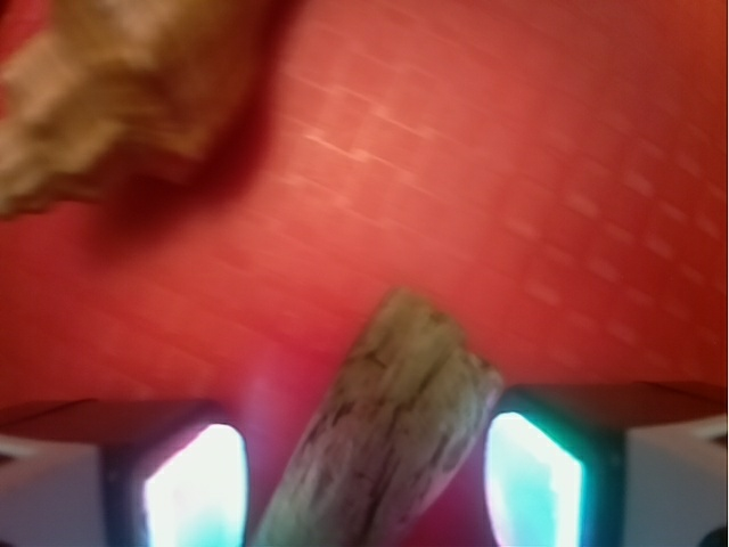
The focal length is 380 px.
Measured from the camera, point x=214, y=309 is 2.6 inches away.
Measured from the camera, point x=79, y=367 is 2.6 inches away.
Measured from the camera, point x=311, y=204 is 2.6 inches away.
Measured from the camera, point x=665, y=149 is 2.5 inches away.
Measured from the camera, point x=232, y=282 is 2.6 inches away.
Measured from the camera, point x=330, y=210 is 2.5 inches away.
